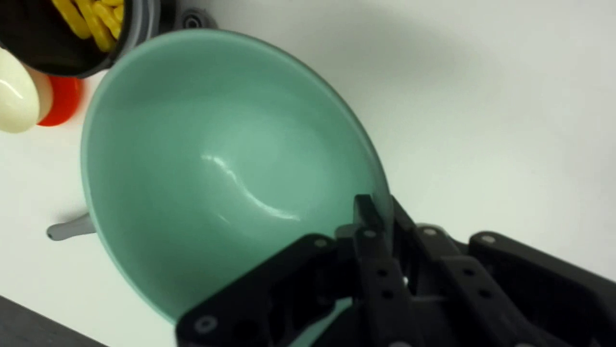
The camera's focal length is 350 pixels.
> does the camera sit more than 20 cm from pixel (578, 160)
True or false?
True.
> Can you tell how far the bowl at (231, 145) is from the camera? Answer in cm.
20.9
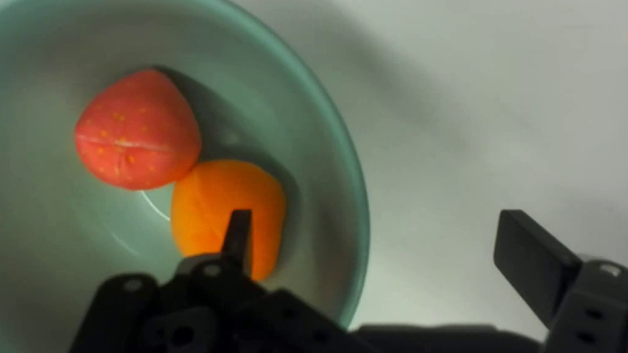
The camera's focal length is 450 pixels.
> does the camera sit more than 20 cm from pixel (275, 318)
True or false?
False.
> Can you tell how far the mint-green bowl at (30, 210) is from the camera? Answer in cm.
20.0
